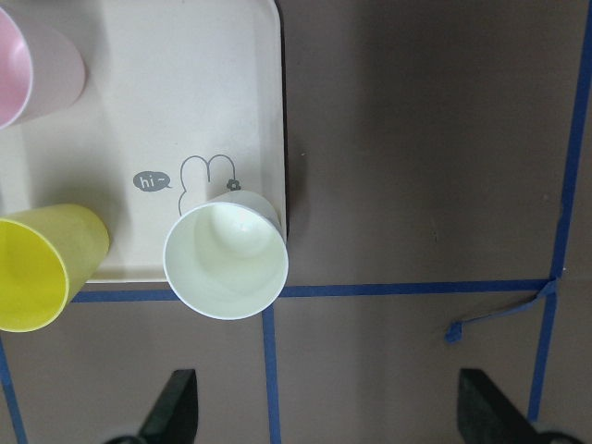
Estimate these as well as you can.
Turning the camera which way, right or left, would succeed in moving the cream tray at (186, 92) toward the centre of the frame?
left
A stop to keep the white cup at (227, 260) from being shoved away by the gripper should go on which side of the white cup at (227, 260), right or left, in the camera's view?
left
